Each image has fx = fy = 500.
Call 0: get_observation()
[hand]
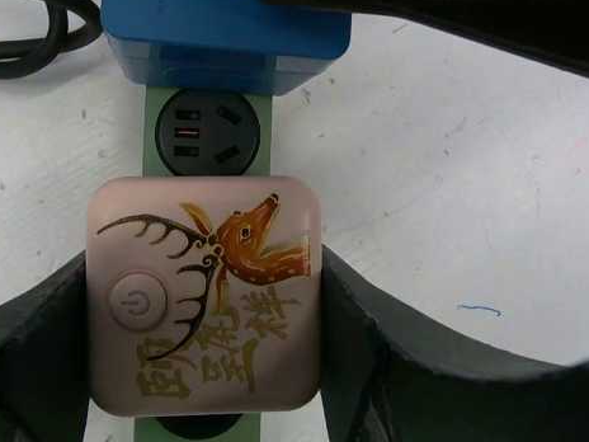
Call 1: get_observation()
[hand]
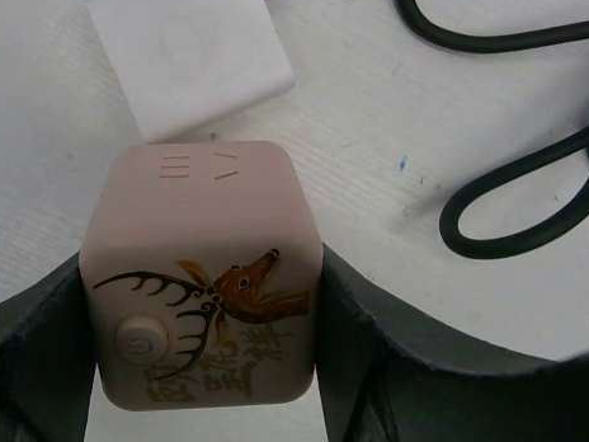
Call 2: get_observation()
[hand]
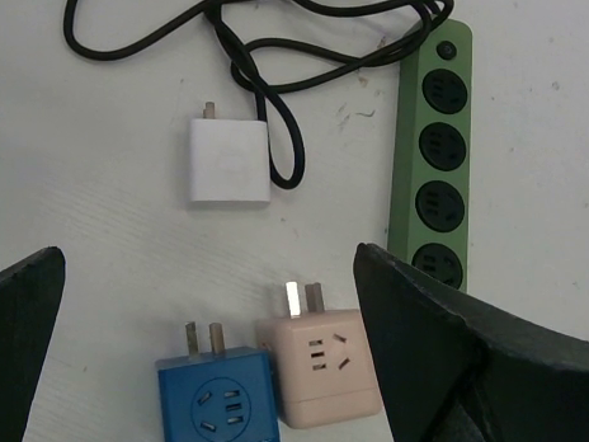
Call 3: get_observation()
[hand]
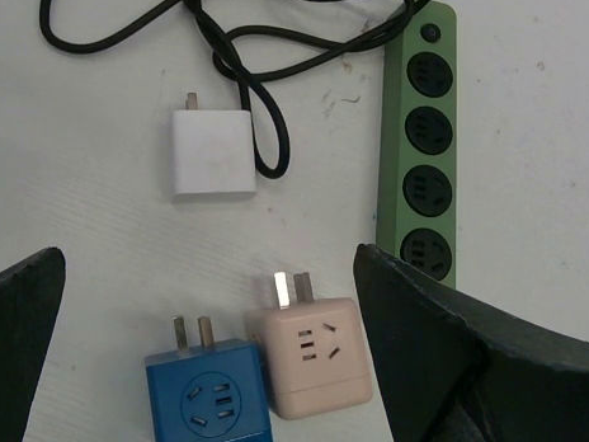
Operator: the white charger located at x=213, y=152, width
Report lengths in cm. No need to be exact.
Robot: 5 cm.
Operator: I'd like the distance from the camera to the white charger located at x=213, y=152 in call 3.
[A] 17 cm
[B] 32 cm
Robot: B
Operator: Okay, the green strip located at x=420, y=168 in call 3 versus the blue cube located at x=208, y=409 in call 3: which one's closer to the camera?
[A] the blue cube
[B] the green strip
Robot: A
